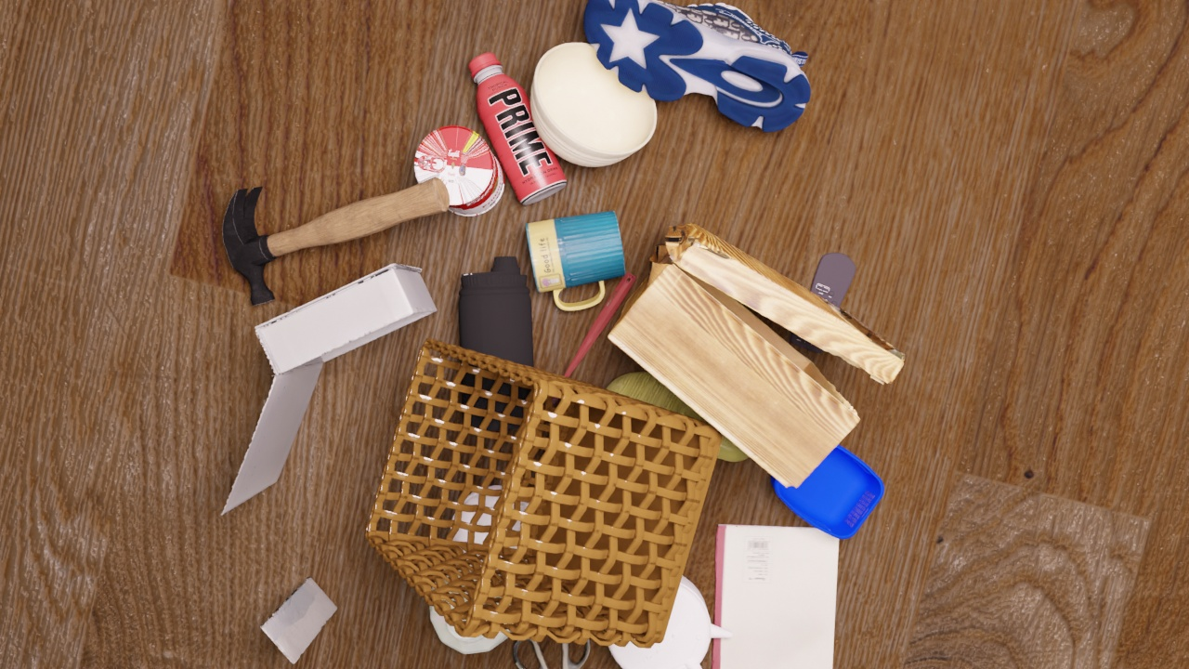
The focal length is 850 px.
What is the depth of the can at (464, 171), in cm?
98.1
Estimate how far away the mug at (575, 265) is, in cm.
100.9
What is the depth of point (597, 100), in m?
0.949
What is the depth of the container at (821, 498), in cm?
102.4
